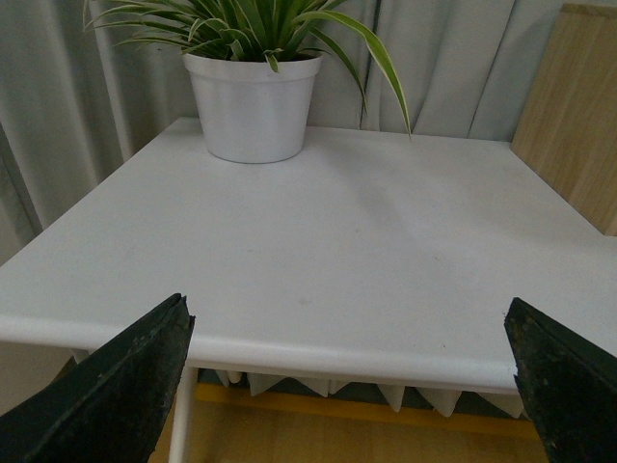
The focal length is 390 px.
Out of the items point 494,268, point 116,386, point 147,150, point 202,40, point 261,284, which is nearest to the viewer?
point 116,386

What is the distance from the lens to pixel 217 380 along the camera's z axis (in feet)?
3.544

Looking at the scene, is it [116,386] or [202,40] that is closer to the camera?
[116,386]

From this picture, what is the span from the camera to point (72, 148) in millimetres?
662

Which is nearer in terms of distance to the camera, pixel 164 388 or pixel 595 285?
pixel 164 388

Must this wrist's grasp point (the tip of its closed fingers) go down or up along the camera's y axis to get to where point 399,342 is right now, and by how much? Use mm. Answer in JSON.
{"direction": "down", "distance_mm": 58}

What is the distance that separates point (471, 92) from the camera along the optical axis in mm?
609

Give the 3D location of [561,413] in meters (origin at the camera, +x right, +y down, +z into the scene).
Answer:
(0.053, 0.037, 0.080)

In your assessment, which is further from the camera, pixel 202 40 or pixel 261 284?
pixel 202 40

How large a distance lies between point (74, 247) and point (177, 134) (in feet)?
1.023

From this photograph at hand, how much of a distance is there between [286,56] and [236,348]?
14.18 inches

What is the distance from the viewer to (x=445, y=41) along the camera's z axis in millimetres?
562

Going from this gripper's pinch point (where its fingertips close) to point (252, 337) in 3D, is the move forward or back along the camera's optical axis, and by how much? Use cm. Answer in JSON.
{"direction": "forward", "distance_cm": 17.2}

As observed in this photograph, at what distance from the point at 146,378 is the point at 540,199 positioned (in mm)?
532

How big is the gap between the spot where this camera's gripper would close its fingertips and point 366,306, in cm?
21.3

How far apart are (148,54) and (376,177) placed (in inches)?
16.53

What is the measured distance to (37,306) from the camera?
29.0cm

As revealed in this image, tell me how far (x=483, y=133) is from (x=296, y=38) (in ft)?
1.263

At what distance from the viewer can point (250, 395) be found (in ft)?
3.400

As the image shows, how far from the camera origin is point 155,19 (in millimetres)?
465

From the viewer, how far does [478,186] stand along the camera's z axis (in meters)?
0.509

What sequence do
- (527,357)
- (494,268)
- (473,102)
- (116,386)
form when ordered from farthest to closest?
(473,102)
(494,268)
(527,357)
(116,386)

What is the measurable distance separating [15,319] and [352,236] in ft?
0.948

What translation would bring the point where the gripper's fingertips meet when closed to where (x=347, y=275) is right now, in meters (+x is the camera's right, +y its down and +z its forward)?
(0.024, 0.015, 0.239)

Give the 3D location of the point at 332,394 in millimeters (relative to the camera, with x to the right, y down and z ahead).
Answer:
(65, 430, 1044)

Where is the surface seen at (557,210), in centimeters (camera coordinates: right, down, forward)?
(30.3, -3.2, 46.4)

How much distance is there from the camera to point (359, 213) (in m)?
0.432
